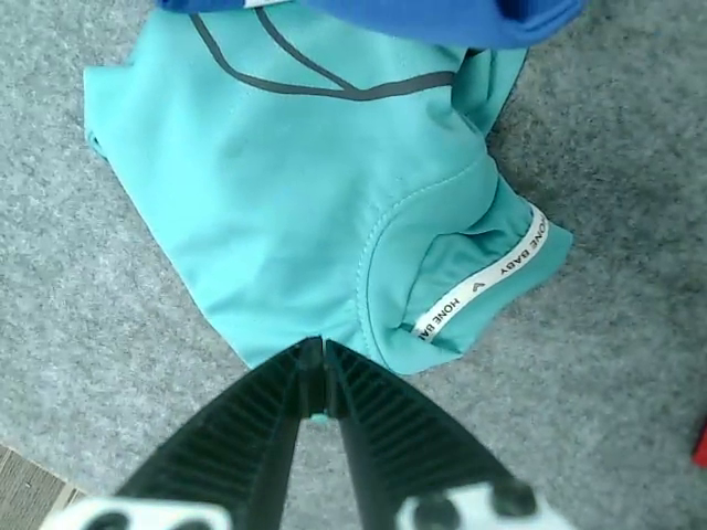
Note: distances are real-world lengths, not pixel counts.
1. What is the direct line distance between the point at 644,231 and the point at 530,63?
Around 8.2 cm.
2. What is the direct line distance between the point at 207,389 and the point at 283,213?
Around 10.5 cm.
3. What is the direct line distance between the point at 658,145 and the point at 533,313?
Around 8.2 cm.
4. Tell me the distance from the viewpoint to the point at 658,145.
The point at 658,145 sits about 19.6 cm away.
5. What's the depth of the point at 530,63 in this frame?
About 19.3 cm.
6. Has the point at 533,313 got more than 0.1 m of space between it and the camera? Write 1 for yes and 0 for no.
1
